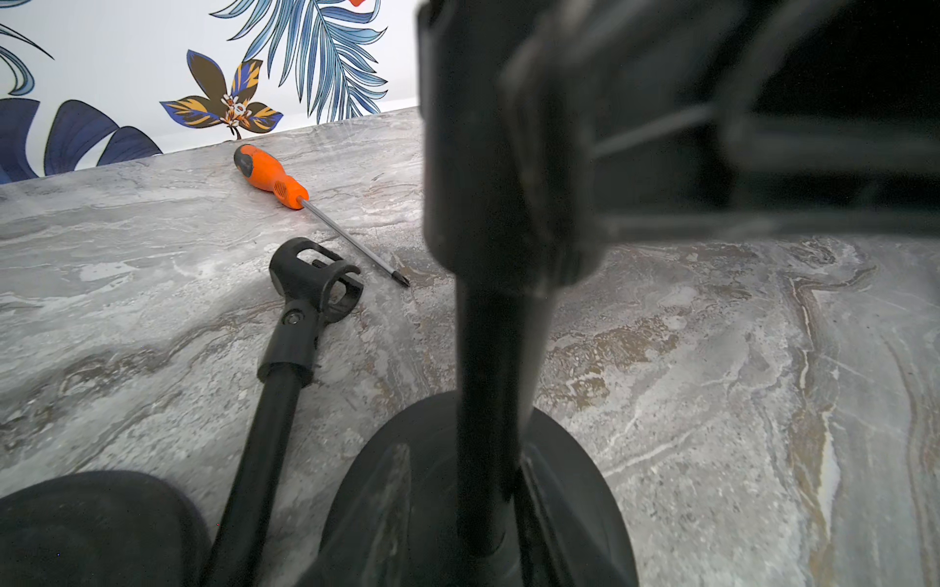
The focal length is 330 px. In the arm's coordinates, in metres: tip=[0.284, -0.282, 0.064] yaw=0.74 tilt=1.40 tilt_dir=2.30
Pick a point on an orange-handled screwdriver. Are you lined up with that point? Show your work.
Orange-handled screwdriver: at (292, 191)
Where the gripper would land if it went straight down: (463, 463)
Error right in the picture ≈ -0.151 m
Error up in the picture ≈ 0.233 m
Picture right, in the arm's axes = (cos(yaw), sin(yaw)) = (cos(0.74), sin(0.74)) = (0.738, 0.674)
Picture up, in the arm's axes = (-sin(yaw), cos(yaw)) = (-0.674, 0.738)
Move = error right × picture right + error up × picture up = -0.151 × (0.738, 0.674) + 0.233 × (-0.674, 0.738) = (-0.268, 0.070) m
Goal = tip + move = (0.284, -0.282) + (-0.268, 0.070) = (0.016, -0.212) m
Distance to move = √((-0.268)² + 0.070²) = 0.277 m
Lined up (within 0.02 m)? 0.277 ≥ 0.02, so no
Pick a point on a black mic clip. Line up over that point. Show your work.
Black mic clip: at (317, 284)
Where the gripper would land if it went straight down: (463, 463)
Error right in the picture ≈ -0.082 m
Error up in the picture ≈ 0.100 m
Picture right, in the arm's axes = (cos(yaw), sin(yaw)) = (cos(0.74), sin(0.74)) = (0.738, 0.674)
Picture up, in the arm's axes = (-sin(yaw), cos(yaw)) = (-0.674, 0.738)
Move = error right × picture right + error up × picture up = -0.082 × (0.738, 0.674) + 0.100 × (-0.674, 0.738) = (-0.128, 0.019) m
Goal = tip + move = (0.284, -0.282) + (-0.128, 0.019) = (0.156, -0.263) m
Distance to move = √((-0.128)² + 0.019²) = 0.129 m
Lined up to begin with (within 0.02 m)? 0.129 ≥ 0.02, so no
